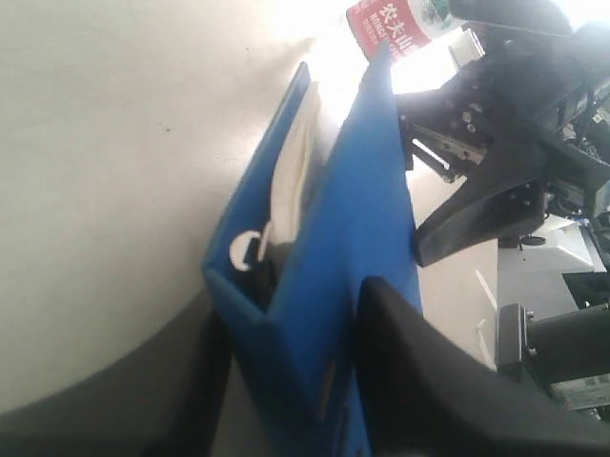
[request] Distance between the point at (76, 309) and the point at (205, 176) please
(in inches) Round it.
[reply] 4
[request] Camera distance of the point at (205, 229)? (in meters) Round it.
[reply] 0.21
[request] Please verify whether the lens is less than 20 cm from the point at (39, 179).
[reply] Yes.
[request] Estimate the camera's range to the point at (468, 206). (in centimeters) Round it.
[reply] 23
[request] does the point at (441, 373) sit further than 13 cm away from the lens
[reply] No.
